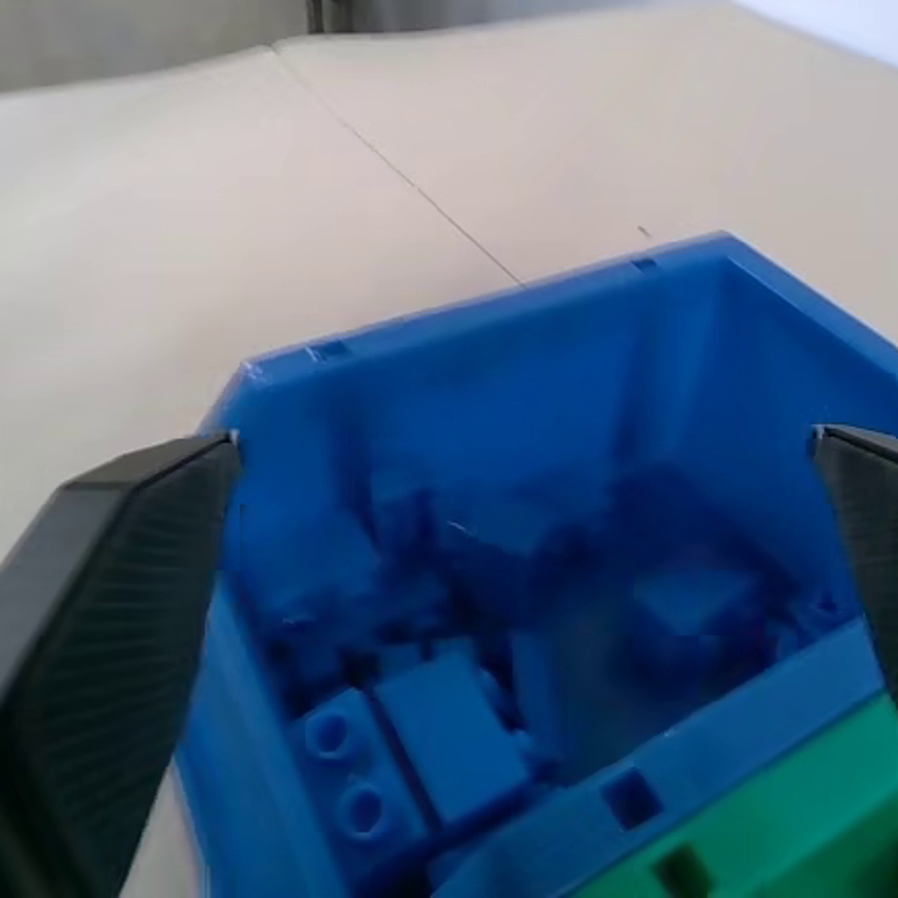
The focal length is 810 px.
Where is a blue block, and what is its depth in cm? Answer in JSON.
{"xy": [468, 763], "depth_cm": 15.0}
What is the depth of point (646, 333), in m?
0.219
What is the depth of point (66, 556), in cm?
6.4
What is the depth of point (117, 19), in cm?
87.0
